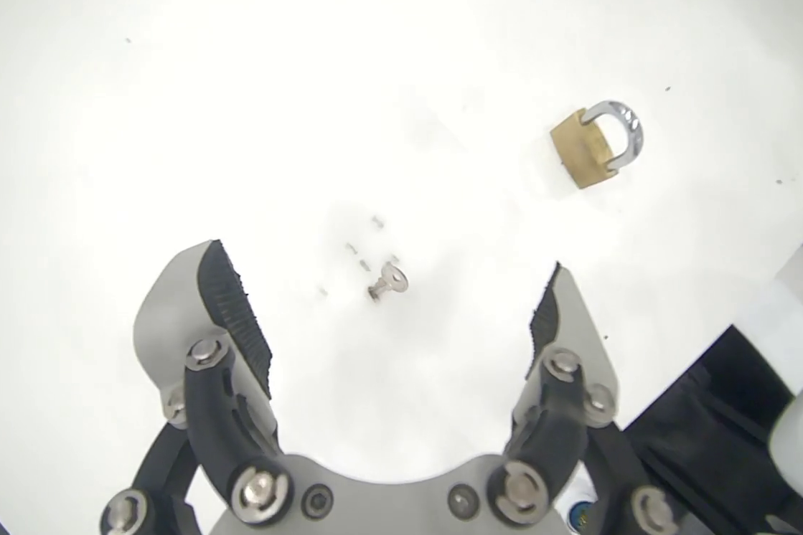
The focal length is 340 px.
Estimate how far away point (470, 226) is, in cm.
22.8
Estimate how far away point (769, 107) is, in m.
0.244
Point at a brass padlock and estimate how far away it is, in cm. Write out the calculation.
Location: (581, 145)
Opposite edges: (583, 109), (617, 171)
Apparent size = sqrt((617 - 583)^2 + (171 - 109)^2) = 71 px
Actual size: about 4.2 cm
Distance = focal length * actual size / apparent size = 340 * 4.2 / 71 = 20.1 cm
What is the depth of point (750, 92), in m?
0.243
